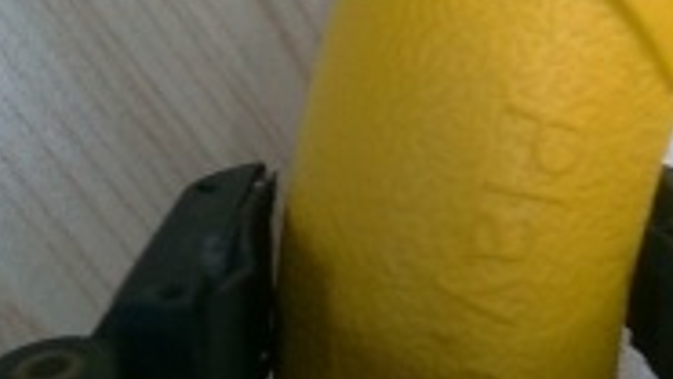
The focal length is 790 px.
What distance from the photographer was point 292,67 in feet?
0.36

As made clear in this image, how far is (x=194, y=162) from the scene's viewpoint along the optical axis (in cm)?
11.2

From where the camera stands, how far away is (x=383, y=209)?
0.219 ft

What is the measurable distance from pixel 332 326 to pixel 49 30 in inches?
2.60

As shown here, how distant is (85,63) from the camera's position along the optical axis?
112 millimetres

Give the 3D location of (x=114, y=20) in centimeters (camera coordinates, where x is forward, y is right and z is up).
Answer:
(11.1, -3.0, 2.3)

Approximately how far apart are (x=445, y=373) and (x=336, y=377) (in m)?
0.01

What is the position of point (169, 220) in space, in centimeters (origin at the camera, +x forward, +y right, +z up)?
(8.2, -1.7, -0.3)

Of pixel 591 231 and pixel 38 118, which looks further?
pixel 38 118

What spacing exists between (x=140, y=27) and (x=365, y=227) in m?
0.06

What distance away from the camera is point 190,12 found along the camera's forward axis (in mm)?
110

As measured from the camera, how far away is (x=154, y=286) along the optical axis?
0.07 m

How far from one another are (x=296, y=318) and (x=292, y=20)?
49mm

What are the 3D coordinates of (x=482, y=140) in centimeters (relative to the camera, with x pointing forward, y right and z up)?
(6.3, 1.2, 0.4)

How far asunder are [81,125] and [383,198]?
6.2cm

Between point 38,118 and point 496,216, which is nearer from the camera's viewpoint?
point 496,216

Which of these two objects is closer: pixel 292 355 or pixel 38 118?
pixel 292 355

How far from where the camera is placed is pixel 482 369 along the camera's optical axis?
0.215ft

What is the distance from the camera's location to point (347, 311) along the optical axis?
70 mm

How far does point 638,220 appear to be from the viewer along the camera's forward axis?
0.225 ft

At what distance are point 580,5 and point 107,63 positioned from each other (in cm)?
7.2
